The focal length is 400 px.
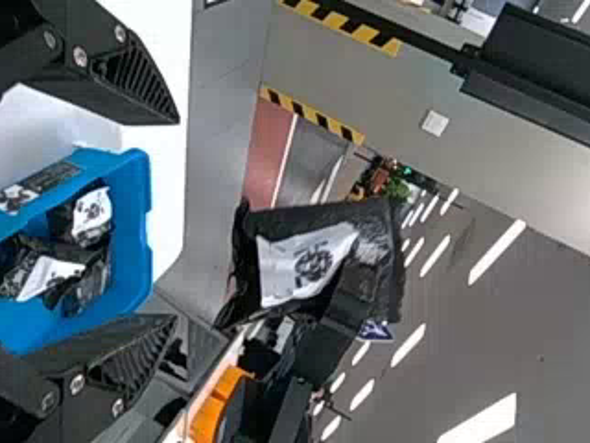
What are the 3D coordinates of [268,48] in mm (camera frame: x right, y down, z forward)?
(-166, -1091, 2522)

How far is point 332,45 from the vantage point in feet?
7.636

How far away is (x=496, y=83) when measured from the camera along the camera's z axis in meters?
1.443

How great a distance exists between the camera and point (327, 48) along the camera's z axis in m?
2.352

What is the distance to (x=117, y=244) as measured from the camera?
618 mm

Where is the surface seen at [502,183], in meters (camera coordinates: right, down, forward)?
(1.259, -0.229, 2.349)

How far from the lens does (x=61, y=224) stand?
1.608 ft

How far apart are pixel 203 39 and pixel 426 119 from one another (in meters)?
1.312

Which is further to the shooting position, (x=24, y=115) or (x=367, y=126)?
(x=367, y=126)

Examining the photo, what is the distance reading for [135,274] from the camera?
2.176 ft

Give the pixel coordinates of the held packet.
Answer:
(305, 266)

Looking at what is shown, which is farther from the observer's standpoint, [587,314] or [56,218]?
[587,314]

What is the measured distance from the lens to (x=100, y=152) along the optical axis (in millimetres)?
479

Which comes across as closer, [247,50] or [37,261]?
[37,261]

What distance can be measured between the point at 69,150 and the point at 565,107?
4.941 feet

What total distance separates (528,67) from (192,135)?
1668 mm

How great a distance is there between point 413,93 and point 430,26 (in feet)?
1.648

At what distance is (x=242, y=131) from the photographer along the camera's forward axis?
283.5 centimetres
